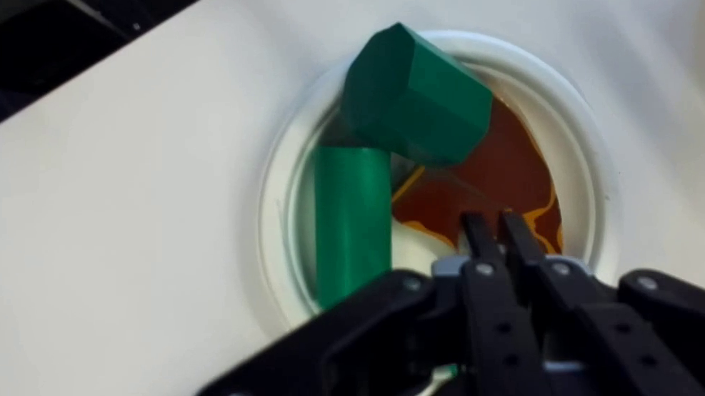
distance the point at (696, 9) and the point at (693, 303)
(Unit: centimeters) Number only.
19.4
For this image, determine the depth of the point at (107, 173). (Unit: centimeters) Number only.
21.5
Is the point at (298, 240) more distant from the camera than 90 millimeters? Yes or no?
yes
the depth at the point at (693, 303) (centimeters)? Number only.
10.7
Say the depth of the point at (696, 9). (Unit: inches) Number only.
9.3
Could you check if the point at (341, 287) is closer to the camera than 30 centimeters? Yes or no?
yes
